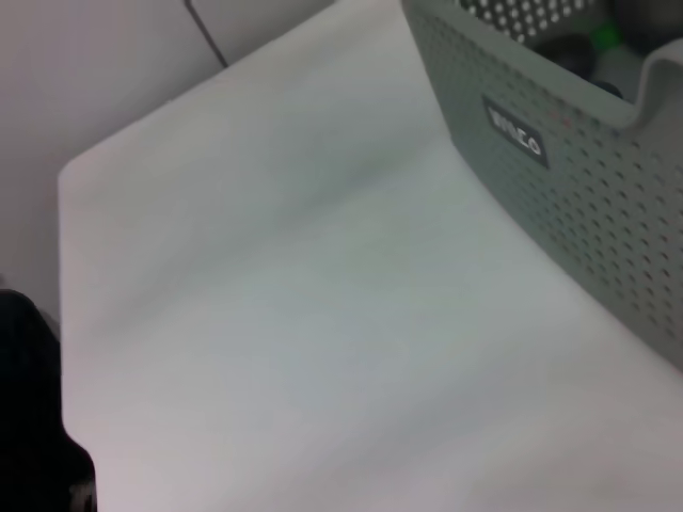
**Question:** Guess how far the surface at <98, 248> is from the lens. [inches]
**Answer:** 23.7 in

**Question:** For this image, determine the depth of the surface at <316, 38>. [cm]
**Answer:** 69.2 cm

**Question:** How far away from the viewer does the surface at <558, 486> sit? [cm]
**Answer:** 30.4 cm

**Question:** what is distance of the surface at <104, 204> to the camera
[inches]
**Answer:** 25.5 in

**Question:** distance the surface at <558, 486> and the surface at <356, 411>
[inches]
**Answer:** 4.6 in

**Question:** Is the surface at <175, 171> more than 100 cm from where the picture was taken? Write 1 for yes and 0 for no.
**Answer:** 0

